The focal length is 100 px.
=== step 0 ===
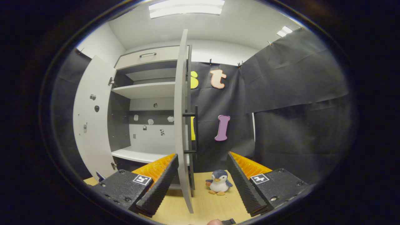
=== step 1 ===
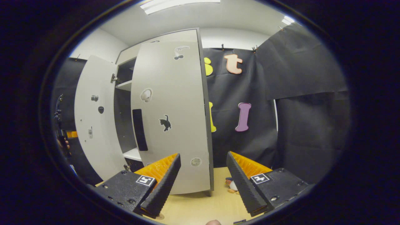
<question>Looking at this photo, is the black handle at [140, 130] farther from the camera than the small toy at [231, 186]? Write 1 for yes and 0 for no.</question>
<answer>0</answer>
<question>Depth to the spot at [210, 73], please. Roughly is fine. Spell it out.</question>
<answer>eighty-eight centimetres</answer>
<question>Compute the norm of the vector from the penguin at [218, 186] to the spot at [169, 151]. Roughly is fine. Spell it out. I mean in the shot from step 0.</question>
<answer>forty-seven centimetres</answer>
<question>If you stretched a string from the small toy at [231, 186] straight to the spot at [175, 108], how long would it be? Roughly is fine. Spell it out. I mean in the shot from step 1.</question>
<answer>sixty-one centimetres</answer>
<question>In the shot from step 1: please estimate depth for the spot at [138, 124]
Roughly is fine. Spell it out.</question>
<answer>thirty-four centimetres</answer>
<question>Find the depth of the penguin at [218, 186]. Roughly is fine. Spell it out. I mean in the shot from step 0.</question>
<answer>forty-eight centimetres</answer>
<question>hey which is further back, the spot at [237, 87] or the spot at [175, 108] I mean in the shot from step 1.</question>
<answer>the spot at [237, 87]</answer>
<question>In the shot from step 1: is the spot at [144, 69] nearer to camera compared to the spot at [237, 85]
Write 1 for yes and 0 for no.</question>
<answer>1</answer>
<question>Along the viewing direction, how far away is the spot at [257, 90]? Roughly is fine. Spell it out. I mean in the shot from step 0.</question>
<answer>eighty-two centimetres</answer>
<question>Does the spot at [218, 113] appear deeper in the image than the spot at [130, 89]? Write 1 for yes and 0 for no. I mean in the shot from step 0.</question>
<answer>1</answer>
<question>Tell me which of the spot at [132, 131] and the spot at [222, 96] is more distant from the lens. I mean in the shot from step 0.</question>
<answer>the spot at [222, 96]</answer>
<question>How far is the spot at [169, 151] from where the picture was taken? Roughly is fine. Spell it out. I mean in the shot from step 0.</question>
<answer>seventy centimetres</answer>
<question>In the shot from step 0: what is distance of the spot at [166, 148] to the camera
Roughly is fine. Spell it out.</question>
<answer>seventy centimetres</answer>
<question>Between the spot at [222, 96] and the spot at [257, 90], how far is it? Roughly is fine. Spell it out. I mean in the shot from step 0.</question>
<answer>thirty-seven centimetres</answer>
